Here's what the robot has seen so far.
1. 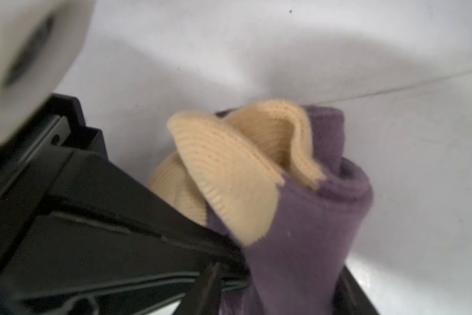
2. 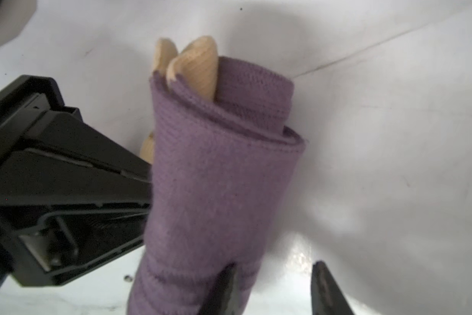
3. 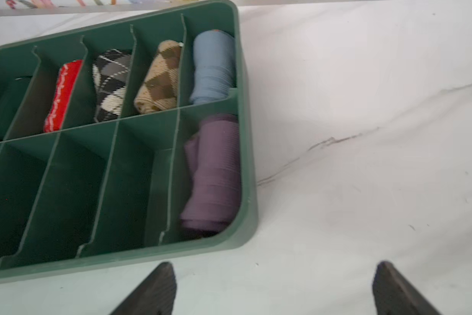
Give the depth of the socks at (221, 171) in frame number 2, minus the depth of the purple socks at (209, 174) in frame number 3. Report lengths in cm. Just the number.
-12.1
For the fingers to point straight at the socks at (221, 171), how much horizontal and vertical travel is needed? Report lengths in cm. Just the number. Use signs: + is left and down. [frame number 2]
+1.5, -4.0
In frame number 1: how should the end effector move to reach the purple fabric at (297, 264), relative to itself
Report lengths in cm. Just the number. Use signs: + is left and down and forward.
-0.9, -1.8, -0.9
